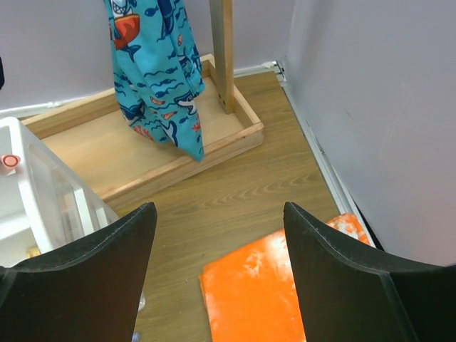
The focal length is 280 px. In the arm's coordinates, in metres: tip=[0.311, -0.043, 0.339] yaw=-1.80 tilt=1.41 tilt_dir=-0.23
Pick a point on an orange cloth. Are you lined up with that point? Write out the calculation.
Orange cloth: pixel (247, 286)
Spot straight below the gripper: (231, 291)
Error right in the picture ~ 0.024 m
Error up in the picture ~ 0.006 m
Picture right, in the arm's axes = (cos(yaw), sin(yaw)) = (cos(-1.80), sin(-1.80)) = (-0.227, -0.974)
Picture up, in the arm's axes = (-sin(yaw), cos(yaw)) = (0.974, -0.227)
Move = error right * picture right + error up * picture up = 0.024 * (-0.227, -0.974) + 0.006 * (0.974, -0.227) = (0.000, -0.025) m
New position = tip + move = (0.311, -0.043) + (0.000, -0.025) = (0.311, -0.068) m
Length of the move = sqrt(0.000**2 + (-0.025)**2) = 0.025 m
Lined up (within 0.02 m)? 0.025 >= 0.02, so no
